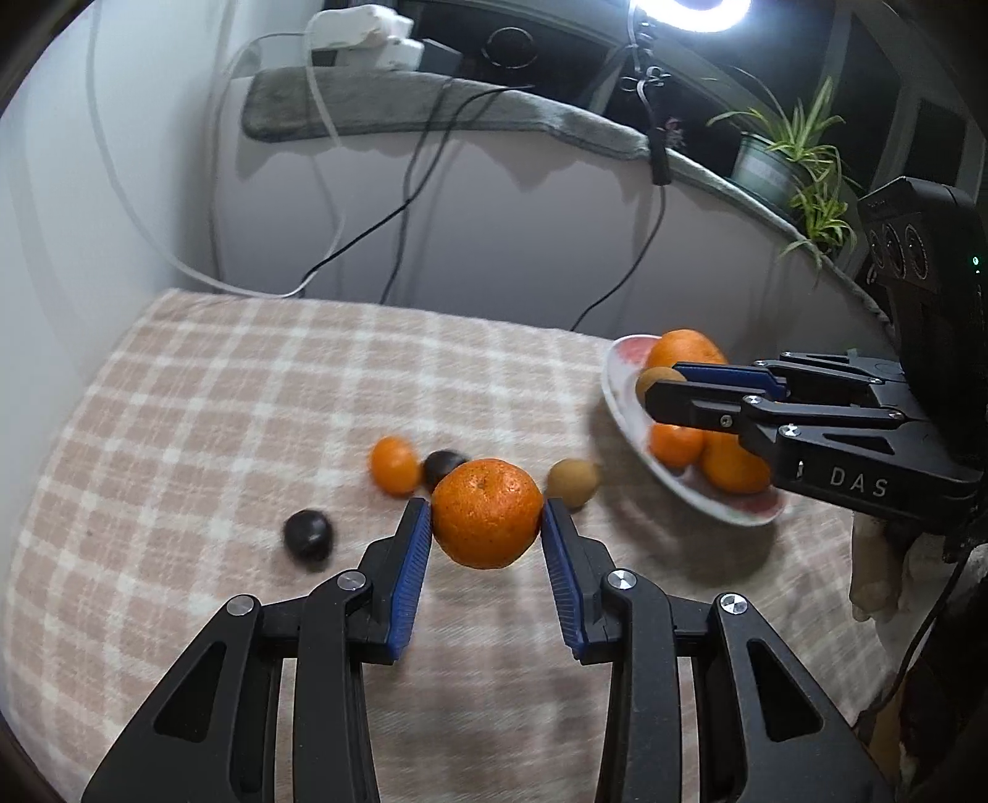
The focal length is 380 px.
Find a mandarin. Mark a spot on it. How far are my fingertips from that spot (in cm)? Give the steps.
Where the fingertips would meet: at (486, 509), depth ≈ 13.1 cm
Mandarin: at (486, 521), depth ≈ 11.1 cm
Ahead = object depth − fingertip depth = 11.1 − 13.1 = -2.0 cm
Right of the fingertips ≈ 0.0 cm
Down from the fingertips ≈ -0.2 cm
Total distance = √(ahead² + right² + down²) = √((-2.0)² + 0.0² + (-0.2)²) = 2.0 cm
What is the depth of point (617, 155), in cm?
32.7
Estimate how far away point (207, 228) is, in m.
0.312
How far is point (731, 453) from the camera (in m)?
0.200
